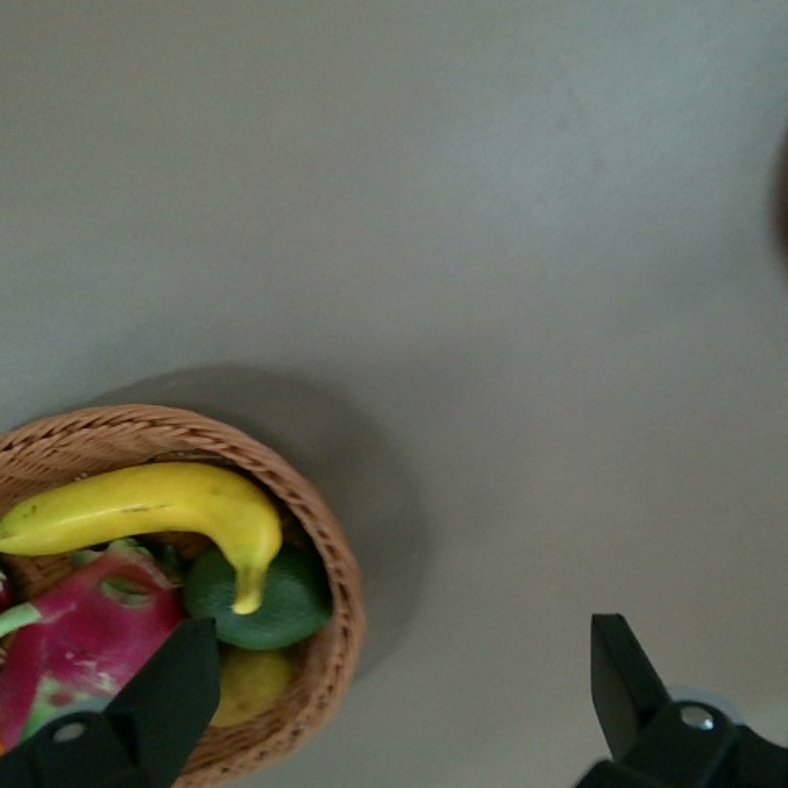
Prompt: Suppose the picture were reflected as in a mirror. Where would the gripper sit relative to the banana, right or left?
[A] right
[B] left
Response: B

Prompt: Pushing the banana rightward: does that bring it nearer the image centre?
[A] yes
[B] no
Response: A

